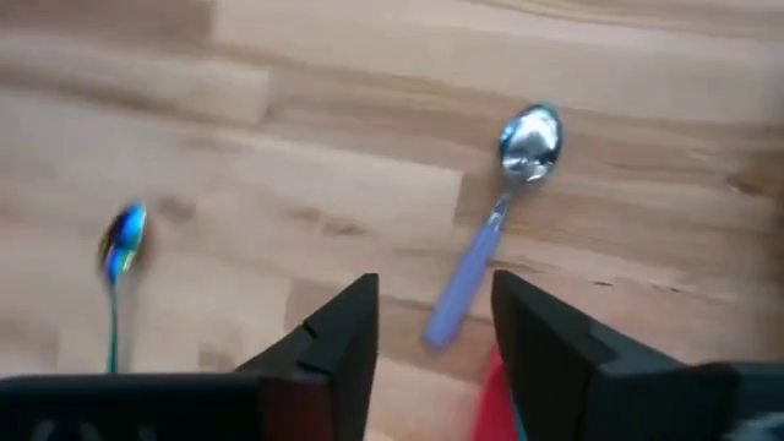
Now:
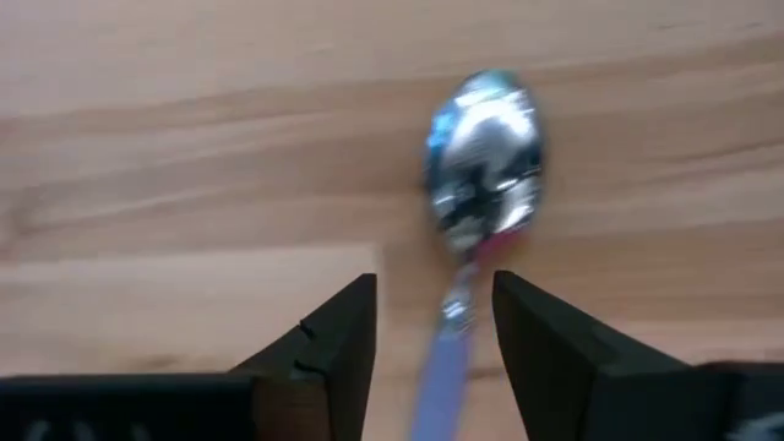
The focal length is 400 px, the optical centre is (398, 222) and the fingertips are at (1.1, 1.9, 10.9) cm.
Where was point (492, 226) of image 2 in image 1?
[527, 177]
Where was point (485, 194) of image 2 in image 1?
[526, 163]
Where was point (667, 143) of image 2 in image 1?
[619, 159]
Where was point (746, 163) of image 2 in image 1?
[656, 177]
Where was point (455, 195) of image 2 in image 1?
[510, 160]
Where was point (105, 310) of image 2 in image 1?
[292, 175]
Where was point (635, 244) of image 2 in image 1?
[597, 205]
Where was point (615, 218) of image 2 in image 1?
[589, 190]
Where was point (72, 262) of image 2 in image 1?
[288, 141]
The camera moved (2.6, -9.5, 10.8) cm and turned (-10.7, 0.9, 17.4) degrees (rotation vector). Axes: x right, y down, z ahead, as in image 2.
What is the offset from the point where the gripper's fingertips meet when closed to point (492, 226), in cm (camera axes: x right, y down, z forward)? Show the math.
Match in image 1: (527, 177)
Lens distortion: small
Corrected for the turn = (527, 177) rotated by (10.7, -0.9, -17.4) degrees = (494, 62)
Disparity in y = 62 - 226 = -164 px
Pixels from centre = 62 - 222 = -160 px
Depth = (focal length * move down - pixels from centre * move ahead) / disparity = (400 * (-9.5) - (-160) * 10.8) / (-164) = (-3800 - (-1728)) / (-164) = -2072 / (-164) = 12.6 cm
Right of the camera = (x - centre x) * depth / focal length = (492 - 398) * 12.6 / 400 = 3.0 cm
Down from the camera = (y - centre y) * depth / focal length = (226 - 222) * 12.6 / 400 = 0.1 cm
From the fingertips = (right, down, depth) - fingertips = (3.0, 0.1, 12.6) - (1.1, 1.9, 10.9) = (1.9, -1.8, 1.7) cm
Would closing now pinch that exact spot? no
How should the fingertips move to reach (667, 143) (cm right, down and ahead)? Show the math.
Match in image 1: (619, 159)
Lens distortion: small
Corrected for the turn = (619, 159) rotated by (10.7, -0.9, -17.4) degrees = (583, 14)
Disparity in y = 14 - 143 = -129 px
Pixels from centre = 14 - 222 = -208 px
Depth = (focal length * move down - pixels from centre * move ahead) / disparity = (400 * (-9.5) - (-208) * 10.8) / (-129) = (-3800 - (-2246.4)) / (-129) = -1553.6 / (-129) = 12.0 cm
Right of the camera = (x - centre x) * depth / focal length = (667 - 398) * 12.0 / 400 = 8.1 cm
Down from the camera = (y - centre y) * depth / focal length = (143 - 222) * 12.0 / 400 = -2.4 cm
From the fingertips = (right, down, depth) - fingertips = (8.1, -2.4, 12.0) - (1.1, 1.9, 10.9) = (7.0, -4.3, 1.1) cm
Would closing now pinch that exact spot? no
